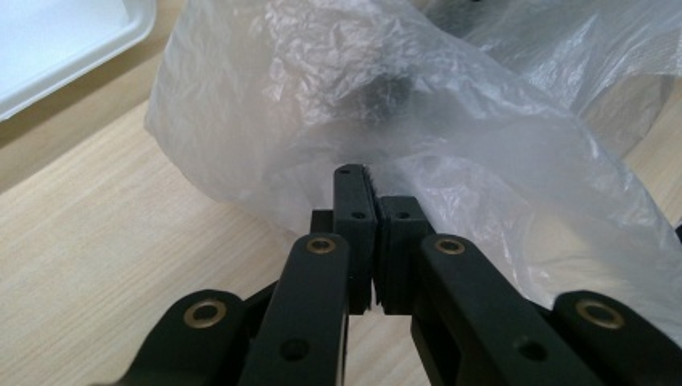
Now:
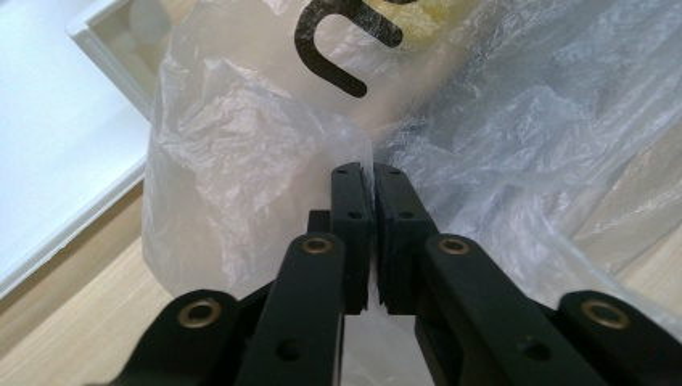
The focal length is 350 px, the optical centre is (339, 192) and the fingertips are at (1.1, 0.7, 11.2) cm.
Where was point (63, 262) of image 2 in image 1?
[6, 145]
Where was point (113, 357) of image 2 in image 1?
[61, 256]
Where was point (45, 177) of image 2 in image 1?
out of view
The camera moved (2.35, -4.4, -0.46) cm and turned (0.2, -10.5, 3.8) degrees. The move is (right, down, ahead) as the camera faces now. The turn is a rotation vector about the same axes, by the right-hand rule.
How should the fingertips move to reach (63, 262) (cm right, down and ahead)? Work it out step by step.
Same point in image 1: (6, 145)
Lens distortion: small
Corrected for the turn = (6, 145) rotated by (-0.2, 10.5, -3.8) degrees = (109, 170)
Disparity in y = 170 - 262 = -92 px
Pixels from centre = 170 - 192 = -22 px
Depth = (focal length * move down - pixels from centre * move ahead) / disparity = (350 * (-4.4) - (-22) * (-0.46)) / (-92) = (-1540 - 10.12) / (-92) = -1550.12 / (-92) = 16.8 cm
Right of the camera: about -13.4 cm
Down from the camera: about 3.4 cm
From the fingertips = (right, down, depth) - fingertips = (-13.4, 3.4, 16.8) - (1.1, 0.7, 11.2) = (-14.5, 2.7, 5.6) cm
Between the fingers? no
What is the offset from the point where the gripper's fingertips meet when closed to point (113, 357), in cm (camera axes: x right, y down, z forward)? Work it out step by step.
Same point in image 1: (61, 256)
Lens distortion: small
Corrected for the turn = (61, 256) rotated by (-0.2, 10.5, -3.8) degrees = (157, 264)
Disparity in y = 264 - 357 = -93 px
Pixels from centre = 264 - 192 = 72 px
Depth = (focal length * move down - pixels from centre * move ahead) / disparity = (350 * (-4.4) - 72 * (-0.46)) / (-93) = (-1540 - (-33.12)) / (-93) = -1506.88 / (-93) = 16.2 cm
Right of the camera: about -10.6 cm
Down from the camera: about 7.8 cm
From the fingertips = (right, down, depth) - fingertips = (-10.6, 7.8, 16.2) - (1.1, 0.7, 11.2) = (-11.7, 7.1, 5.0) cm
Between the fingers? no
